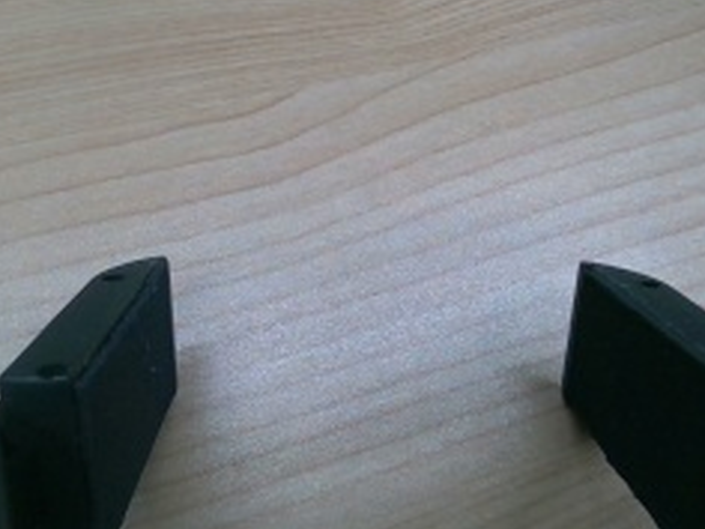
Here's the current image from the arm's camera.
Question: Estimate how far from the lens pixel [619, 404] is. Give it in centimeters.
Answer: 8.3

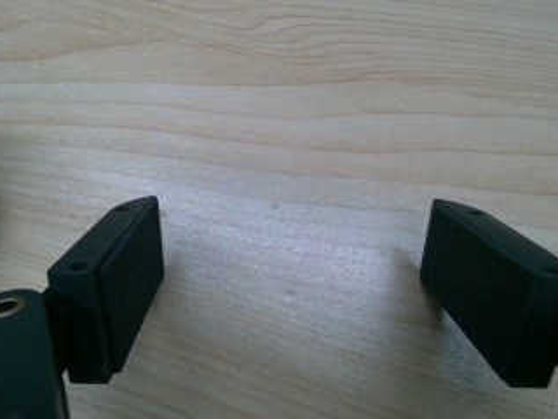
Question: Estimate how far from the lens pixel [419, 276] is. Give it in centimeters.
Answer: 10.7

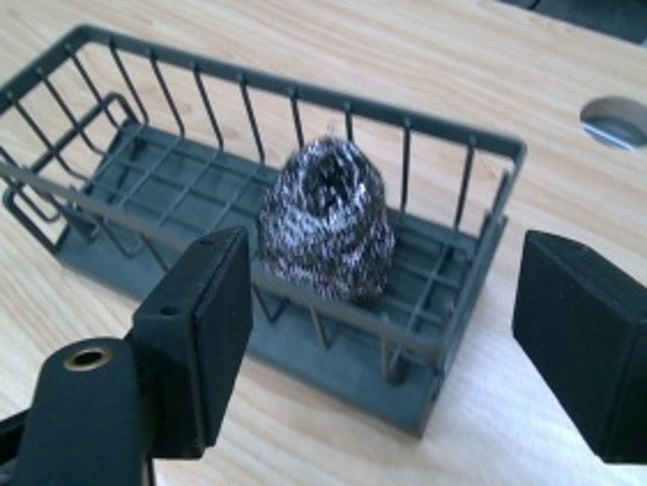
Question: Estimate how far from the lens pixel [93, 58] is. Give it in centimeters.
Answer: 42.3

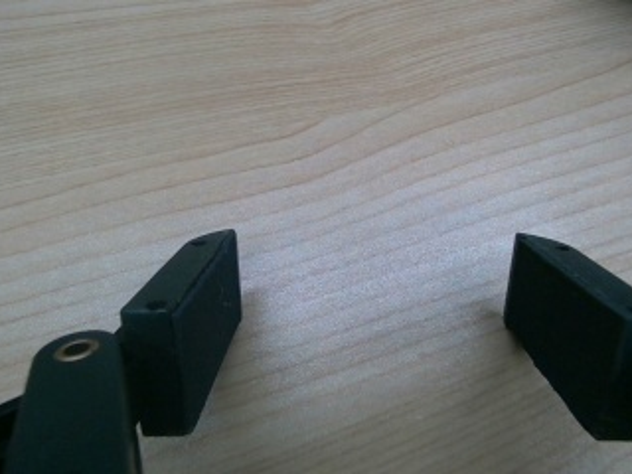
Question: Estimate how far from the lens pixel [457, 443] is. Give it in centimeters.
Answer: 9.4

